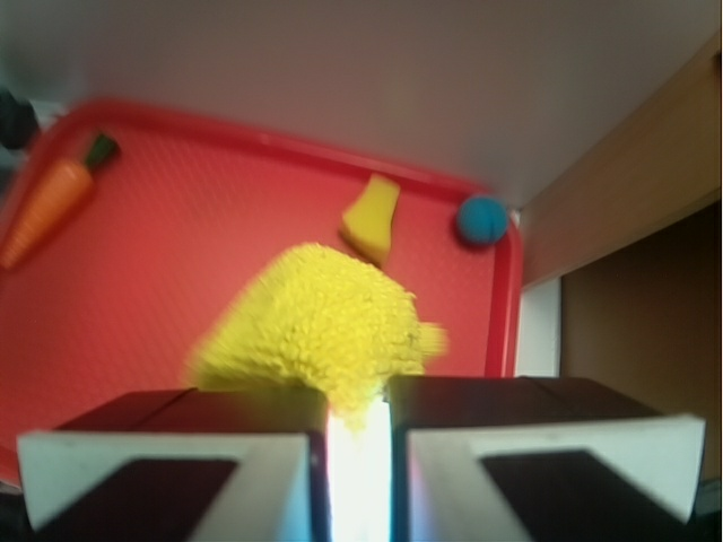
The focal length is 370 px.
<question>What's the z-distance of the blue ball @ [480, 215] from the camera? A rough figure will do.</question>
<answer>The distance from the camera to the blue ball @ [480, 215] is 292 millimetres.</answer>
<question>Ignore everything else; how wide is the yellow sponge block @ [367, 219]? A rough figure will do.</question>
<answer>The estimated width of the yellow sponge block @ [367, 219] is 38 millimetres.</answer>
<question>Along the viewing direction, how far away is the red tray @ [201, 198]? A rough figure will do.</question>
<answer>The red tray @ [201, 198] appears at a camera distance of 312 millimetres.</answer>
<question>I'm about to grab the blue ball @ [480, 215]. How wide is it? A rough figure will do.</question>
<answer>The blue ball @ [480, 215] is approximately 38 millimetres in width.</answer>
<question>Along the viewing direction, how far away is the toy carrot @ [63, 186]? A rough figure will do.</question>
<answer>From the look of it, the toy carrot @ [63, 186] is 290 millimetres from the camera.</answer>
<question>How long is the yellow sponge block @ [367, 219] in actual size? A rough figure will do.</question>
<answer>Judging from the image, the yellow sponge block @ [367, 219] is about 68 millimetres long.</answer>
